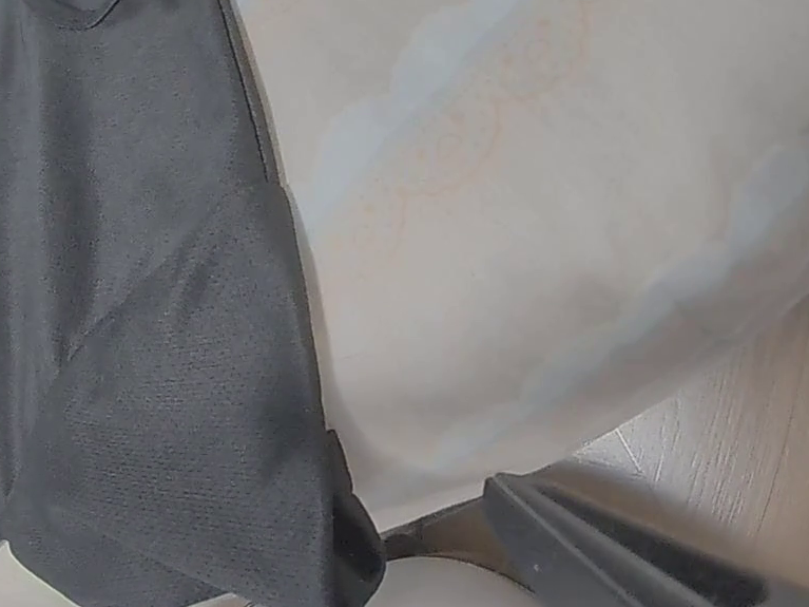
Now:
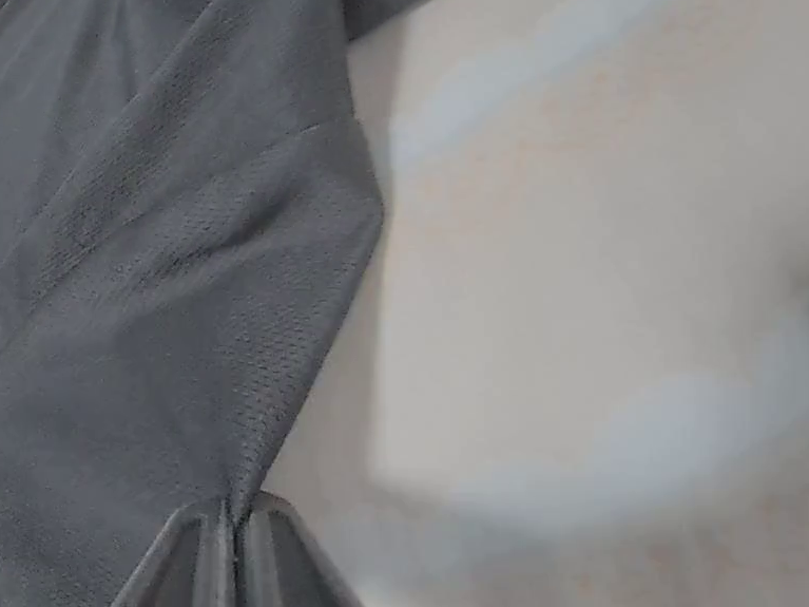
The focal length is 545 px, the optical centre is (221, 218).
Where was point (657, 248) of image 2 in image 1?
[331, 51]
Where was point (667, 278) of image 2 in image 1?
[339, 65]
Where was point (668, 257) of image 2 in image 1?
[337, 53]
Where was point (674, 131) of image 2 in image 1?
out of view
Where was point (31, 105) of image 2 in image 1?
out of view
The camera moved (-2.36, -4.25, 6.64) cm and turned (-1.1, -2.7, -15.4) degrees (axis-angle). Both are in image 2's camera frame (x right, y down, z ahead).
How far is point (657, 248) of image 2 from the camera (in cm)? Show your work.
Match in image 1: (331, 51)
Lens distortion: too large to triangulate
Estimated depth ~ 7.5 cm
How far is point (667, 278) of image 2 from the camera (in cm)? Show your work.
Match in image 1: (339, 65)
Lens distortion: too large to triangulate
Estimated depth ~ 7.3 cm
